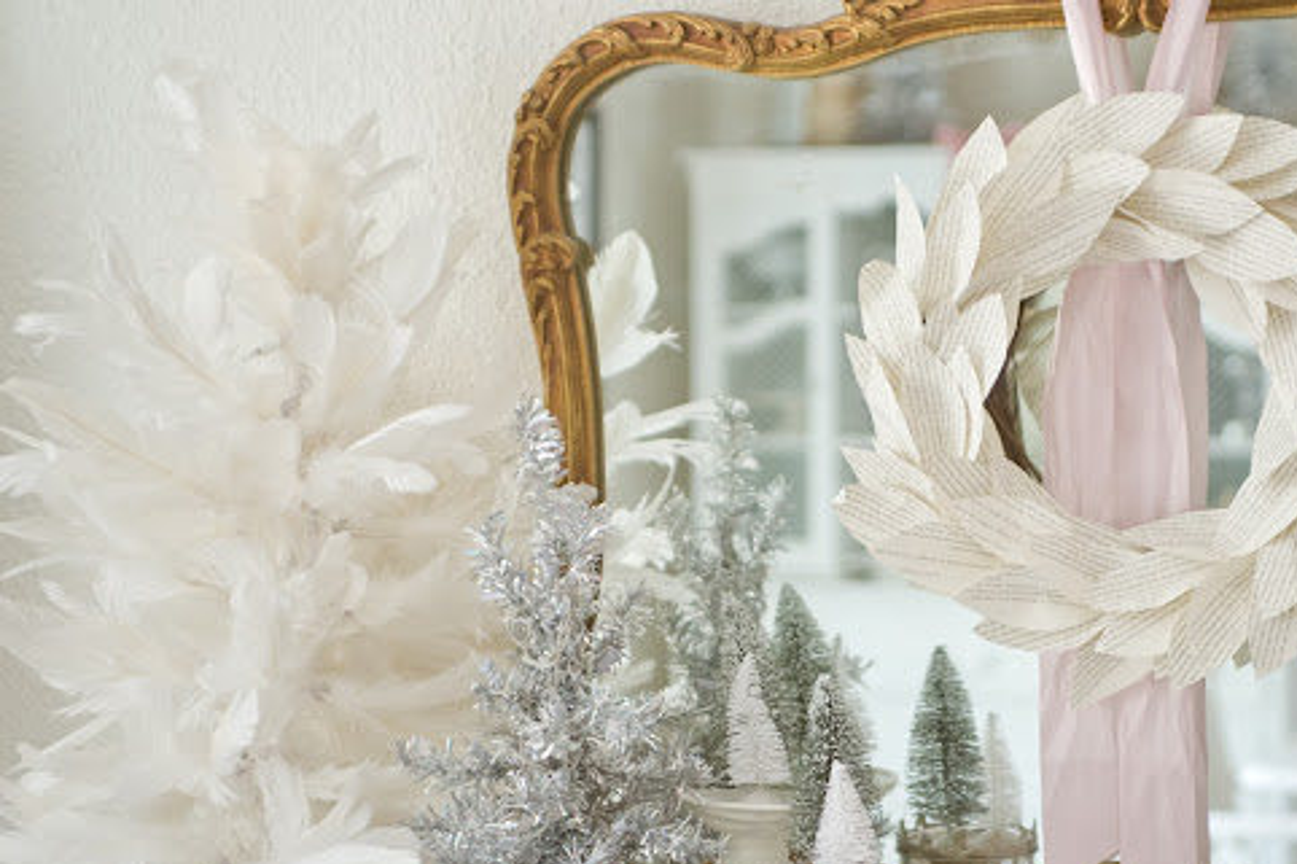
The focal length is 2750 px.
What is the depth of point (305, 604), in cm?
163.1
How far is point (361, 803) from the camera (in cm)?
165.0
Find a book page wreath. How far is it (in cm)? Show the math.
Position in the image: (1241, 270)
Edges: (1015, 641), (1279, 125)
Apparent size = √((1279 - 1015)² + (641 - 125)²) = 580 px
Physical size ≈ 35.0 cm
Distance = focal length × physical size / apparent size = 2750 × 35.0 / 580 = 165.9 cm
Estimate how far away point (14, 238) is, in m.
1.889
